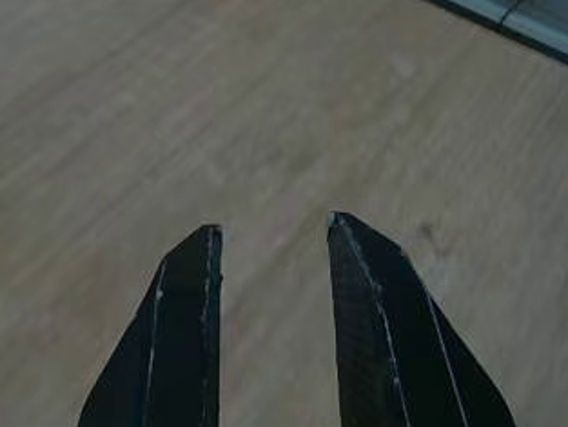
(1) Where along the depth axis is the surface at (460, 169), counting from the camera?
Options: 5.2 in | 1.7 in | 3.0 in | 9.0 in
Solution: 9.0 in
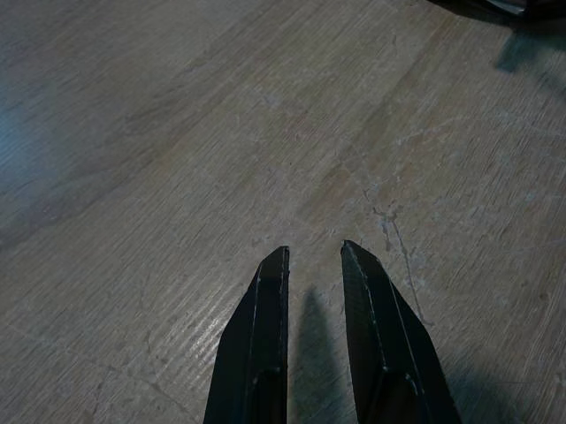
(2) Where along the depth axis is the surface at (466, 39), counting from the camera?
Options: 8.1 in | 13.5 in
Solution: 8.1 in
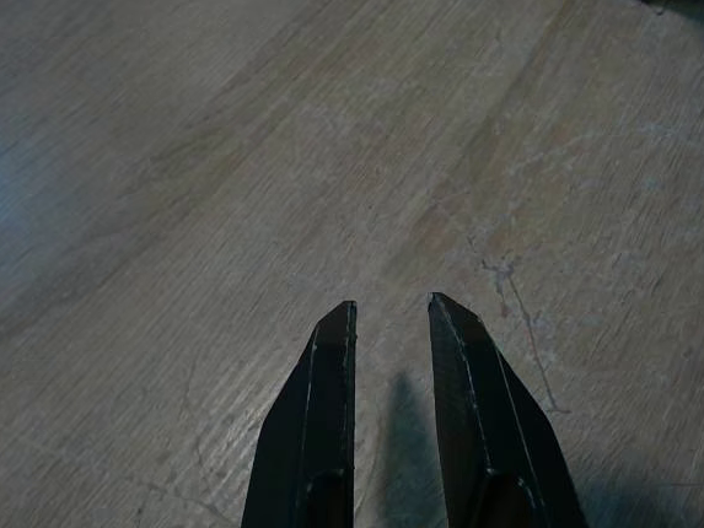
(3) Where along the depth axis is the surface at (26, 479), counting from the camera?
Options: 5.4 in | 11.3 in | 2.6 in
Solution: 5.4 in
